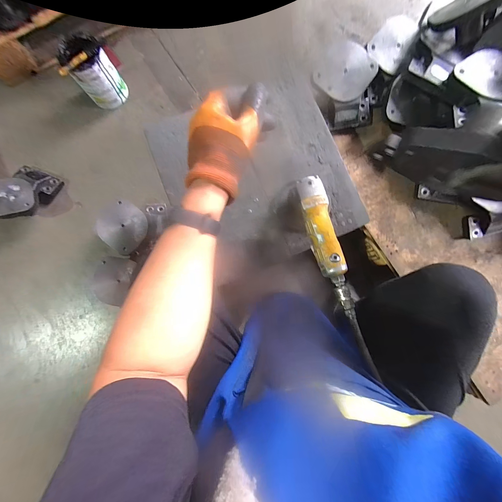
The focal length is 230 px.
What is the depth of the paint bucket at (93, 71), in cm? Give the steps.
Endpoints: (70, 35), (112, 110)
Actual size ≈ 27.5 cm
Apparent size = √((112 - 70)² + (110 - 35)²) = 86 px
Depth = focal length × actual size / apparent size = 230 × 27.5 / 86 = 73.5 cm
